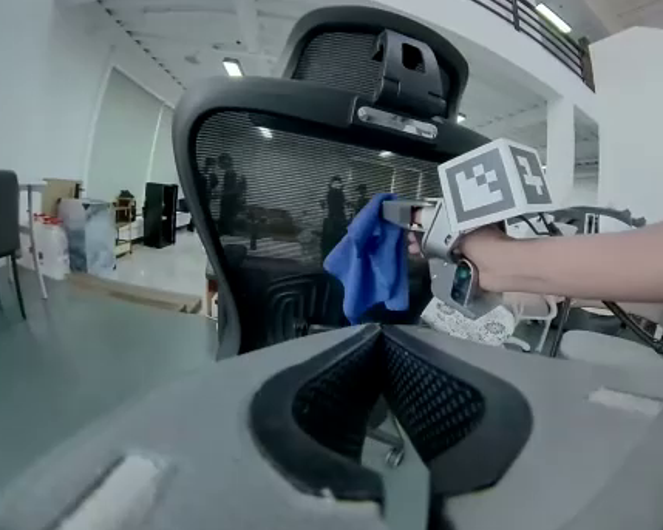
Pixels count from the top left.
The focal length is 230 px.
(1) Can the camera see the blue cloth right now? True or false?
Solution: true
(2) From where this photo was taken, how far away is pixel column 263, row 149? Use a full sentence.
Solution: In this image, the depth of pixel column 263, row 149 is roughly 266 mm.
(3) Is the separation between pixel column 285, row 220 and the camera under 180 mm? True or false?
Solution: false
